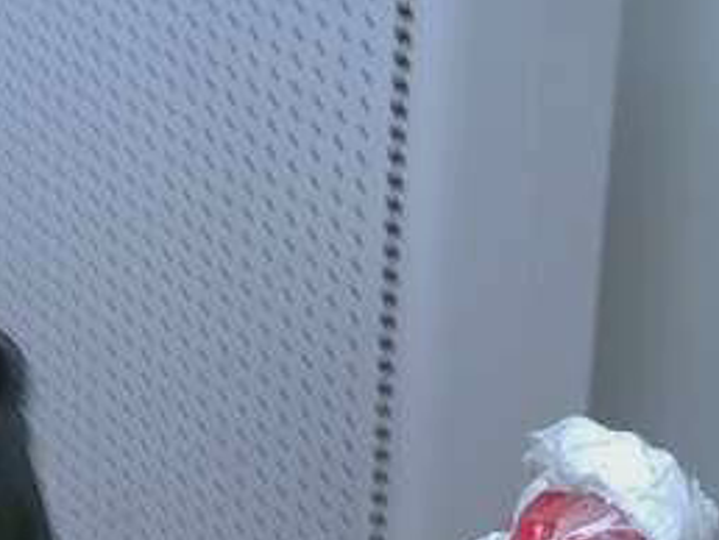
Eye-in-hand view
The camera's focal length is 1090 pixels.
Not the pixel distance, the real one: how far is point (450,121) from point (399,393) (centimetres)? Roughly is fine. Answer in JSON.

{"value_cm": 17}

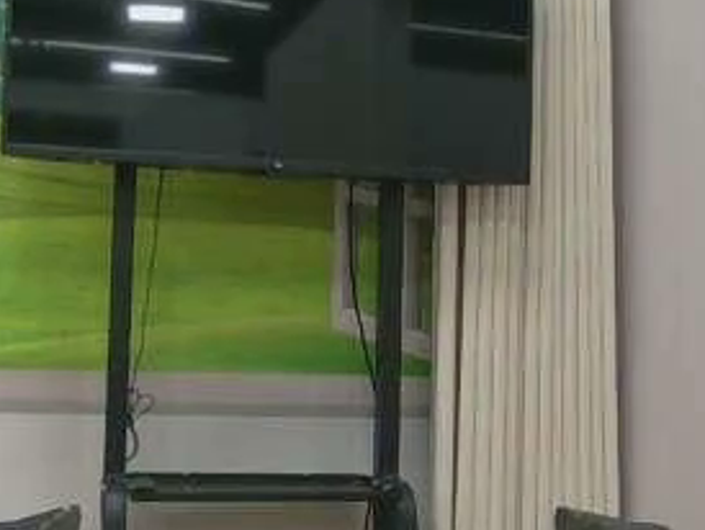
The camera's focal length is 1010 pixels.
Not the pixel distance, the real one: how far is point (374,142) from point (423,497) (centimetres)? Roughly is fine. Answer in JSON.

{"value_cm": 73}

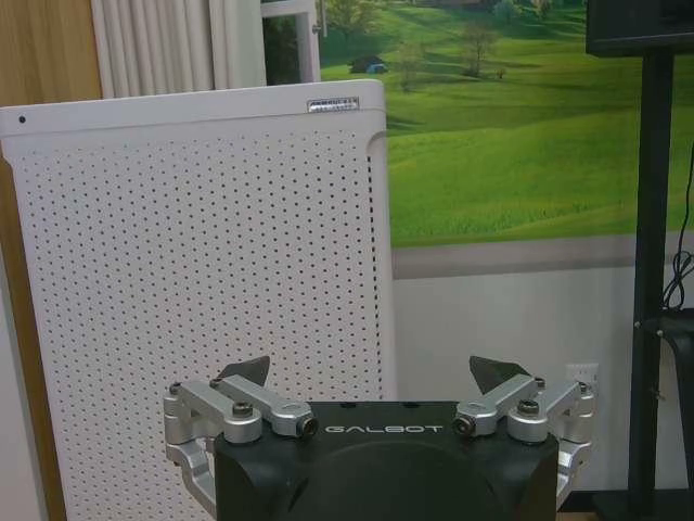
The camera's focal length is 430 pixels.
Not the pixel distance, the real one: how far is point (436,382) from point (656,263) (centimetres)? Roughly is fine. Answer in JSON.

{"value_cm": 60}

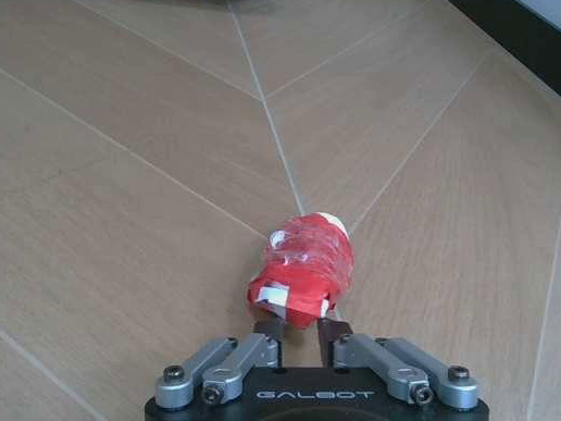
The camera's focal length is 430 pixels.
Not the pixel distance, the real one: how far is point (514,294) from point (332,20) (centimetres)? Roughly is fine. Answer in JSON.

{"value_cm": 45}

